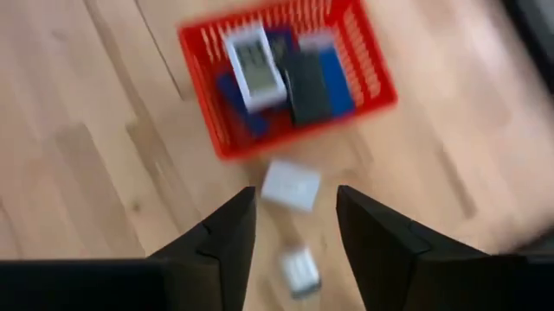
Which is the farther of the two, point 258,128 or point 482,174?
point 482,174

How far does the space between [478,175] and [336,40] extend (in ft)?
0.68

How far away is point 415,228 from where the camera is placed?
70 millimetres

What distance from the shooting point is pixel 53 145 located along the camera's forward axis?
0.26m

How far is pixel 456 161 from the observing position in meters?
0.29

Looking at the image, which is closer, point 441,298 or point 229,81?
point 441,298

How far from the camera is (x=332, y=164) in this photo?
0.28m

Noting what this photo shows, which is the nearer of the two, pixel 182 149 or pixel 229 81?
pixel 229 81

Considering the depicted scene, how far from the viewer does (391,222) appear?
7.4cm

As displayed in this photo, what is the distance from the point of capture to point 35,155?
253mm

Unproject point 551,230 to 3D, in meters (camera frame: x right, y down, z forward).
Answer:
(0.290, 0.082, 0.293)

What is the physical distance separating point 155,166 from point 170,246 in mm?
219

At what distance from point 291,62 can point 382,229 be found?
0.19m

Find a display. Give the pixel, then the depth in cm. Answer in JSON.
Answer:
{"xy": [255, 64], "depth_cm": 23.3}

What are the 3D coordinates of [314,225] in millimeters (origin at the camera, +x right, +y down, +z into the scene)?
(38, 71, 273)

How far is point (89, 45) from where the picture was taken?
0.27 m

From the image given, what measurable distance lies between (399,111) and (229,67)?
177mm

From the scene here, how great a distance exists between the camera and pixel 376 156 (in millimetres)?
285
